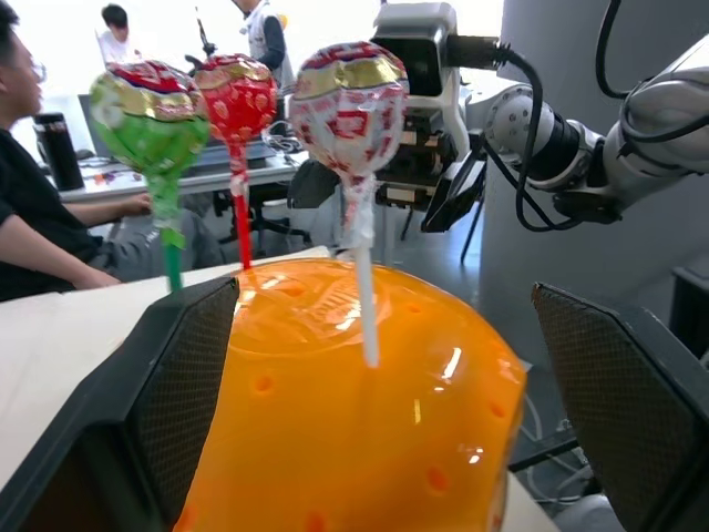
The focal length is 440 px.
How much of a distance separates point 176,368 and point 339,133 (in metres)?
0.12

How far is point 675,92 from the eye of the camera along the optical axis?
278mm

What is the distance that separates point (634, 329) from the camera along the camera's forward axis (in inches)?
2.80

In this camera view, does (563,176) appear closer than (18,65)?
Yes

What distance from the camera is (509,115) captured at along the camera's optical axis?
13.18 inches

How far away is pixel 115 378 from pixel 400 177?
0.905ft

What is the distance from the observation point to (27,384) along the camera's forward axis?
1.521ft

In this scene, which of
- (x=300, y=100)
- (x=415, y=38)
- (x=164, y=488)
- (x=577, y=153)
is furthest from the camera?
(x=577, y=153)

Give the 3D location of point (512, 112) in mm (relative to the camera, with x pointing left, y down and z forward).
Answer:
(-123, -119, 333)

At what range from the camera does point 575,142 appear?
354mm

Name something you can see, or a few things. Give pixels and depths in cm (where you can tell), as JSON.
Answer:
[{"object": "white lollipop", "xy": [349, 100], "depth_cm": 16.2}, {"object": "table", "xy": [67, 344]}]

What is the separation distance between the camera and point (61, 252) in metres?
0.90

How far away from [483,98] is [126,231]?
3.145ft

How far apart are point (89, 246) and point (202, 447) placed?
3.455 feet

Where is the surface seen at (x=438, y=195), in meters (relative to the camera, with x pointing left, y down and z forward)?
(-0.056, -0.047, 0.287)

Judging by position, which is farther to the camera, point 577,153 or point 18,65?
point 18,65

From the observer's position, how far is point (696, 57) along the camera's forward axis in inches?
11.13

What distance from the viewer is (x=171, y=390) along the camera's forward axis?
6.6 cm
